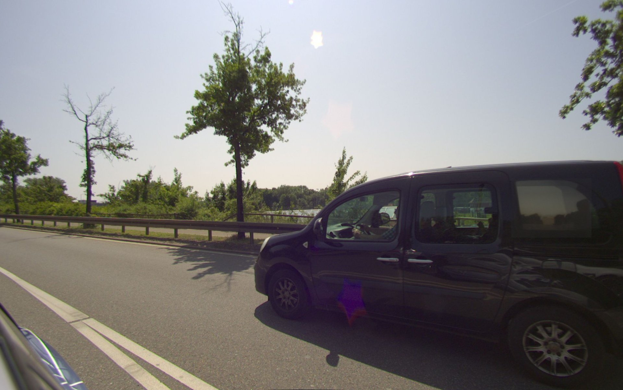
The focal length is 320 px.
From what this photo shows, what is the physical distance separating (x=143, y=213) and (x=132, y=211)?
88 centimetres

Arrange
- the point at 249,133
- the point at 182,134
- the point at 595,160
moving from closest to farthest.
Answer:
1. the point at 595,160
2. the point at 249,133
3. the point at 182,134

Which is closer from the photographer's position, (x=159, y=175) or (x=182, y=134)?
(x=182, y=134)

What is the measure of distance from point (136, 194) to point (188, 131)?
17371 mm

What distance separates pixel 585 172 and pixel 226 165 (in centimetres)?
1222

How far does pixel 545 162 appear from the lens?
10.5ft

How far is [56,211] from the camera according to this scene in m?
28.7

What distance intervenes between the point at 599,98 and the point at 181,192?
21.7 meters

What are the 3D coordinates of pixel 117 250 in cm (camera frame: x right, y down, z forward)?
(-598, 173, 1021)

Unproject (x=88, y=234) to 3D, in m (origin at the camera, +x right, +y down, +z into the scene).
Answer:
(-10.14, 1.81, 15.04)

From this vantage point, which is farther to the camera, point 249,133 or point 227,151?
point 227,151

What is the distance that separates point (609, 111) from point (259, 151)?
11.1 metres

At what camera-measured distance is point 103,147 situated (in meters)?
18.7

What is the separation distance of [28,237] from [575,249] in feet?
65.5

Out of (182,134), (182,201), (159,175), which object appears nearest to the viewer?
(182,134)

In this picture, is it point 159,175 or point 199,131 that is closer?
point 199,131

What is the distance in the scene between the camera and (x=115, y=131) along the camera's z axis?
19408mm

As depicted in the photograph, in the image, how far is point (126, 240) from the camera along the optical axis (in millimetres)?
12868

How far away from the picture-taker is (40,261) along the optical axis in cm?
849

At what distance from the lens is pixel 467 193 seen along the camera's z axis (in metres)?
3.04

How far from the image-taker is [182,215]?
18678mm

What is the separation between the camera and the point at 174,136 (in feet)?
41.9

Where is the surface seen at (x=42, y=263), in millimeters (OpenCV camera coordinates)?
(-6671, 1696, 8191)
